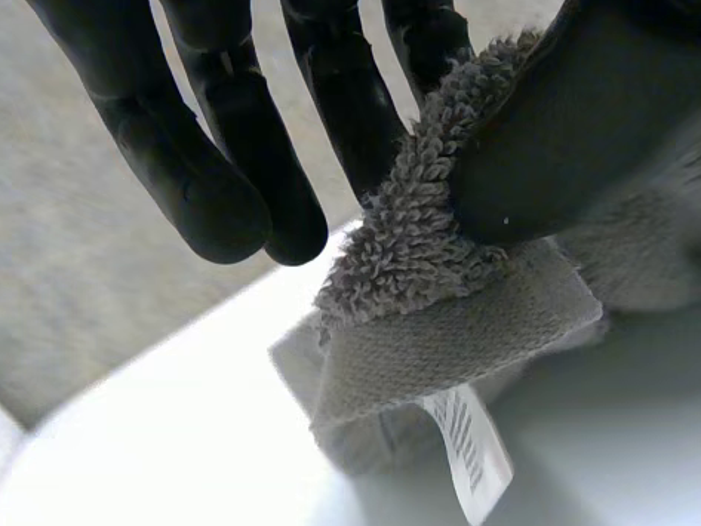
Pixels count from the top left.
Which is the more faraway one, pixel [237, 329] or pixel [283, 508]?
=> Pixel [237, 329]
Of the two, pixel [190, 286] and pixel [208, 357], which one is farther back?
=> Pixel [190, 286]
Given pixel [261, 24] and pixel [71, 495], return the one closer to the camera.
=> Pixel [71, 495]
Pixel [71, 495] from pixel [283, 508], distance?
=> 22.3cm
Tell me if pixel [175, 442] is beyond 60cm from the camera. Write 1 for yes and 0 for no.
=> 0
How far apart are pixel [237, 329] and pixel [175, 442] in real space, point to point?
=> 14.5cm
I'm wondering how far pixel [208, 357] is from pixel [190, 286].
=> 13.2cm
